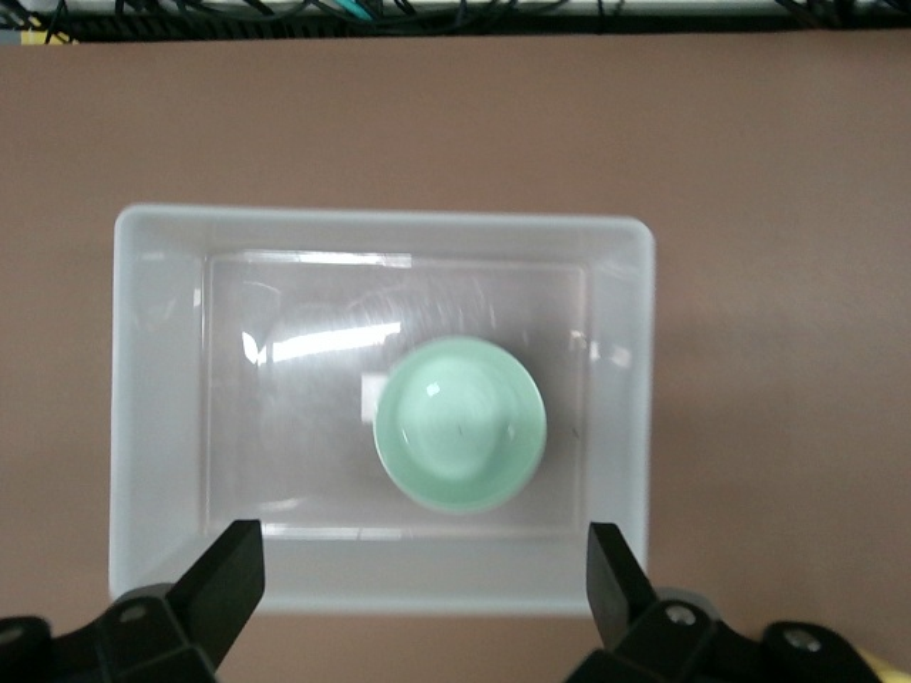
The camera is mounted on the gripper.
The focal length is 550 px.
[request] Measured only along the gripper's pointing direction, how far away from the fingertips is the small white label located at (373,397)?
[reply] 26.1 cm
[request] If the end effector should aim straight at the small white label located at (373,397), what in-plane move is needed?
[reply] 5.6 cm left, 0.1 cm up
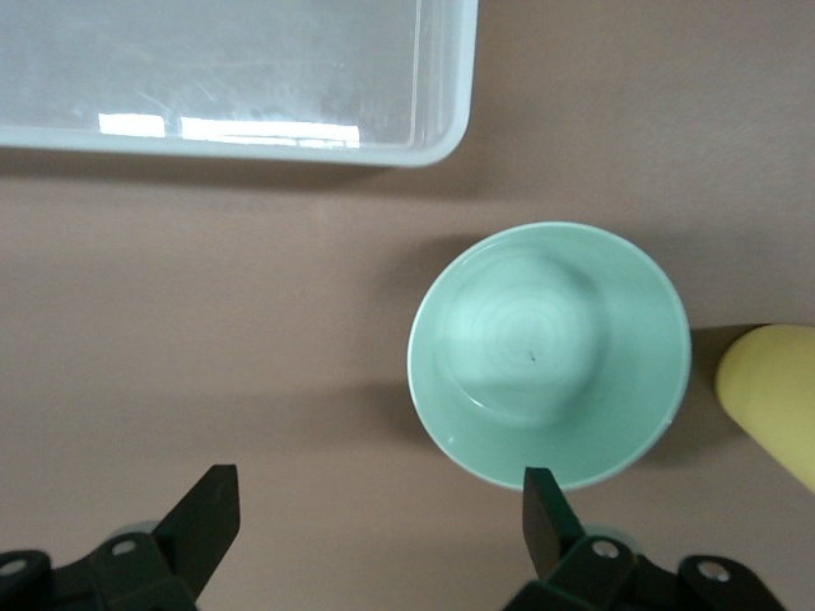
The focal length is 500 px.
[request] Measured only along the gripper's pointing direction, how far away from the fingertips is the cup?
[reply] 5.0 cm
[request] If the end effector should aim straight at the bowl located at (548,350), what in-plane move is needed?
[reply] 7.9 cm right, 3.5 cm up
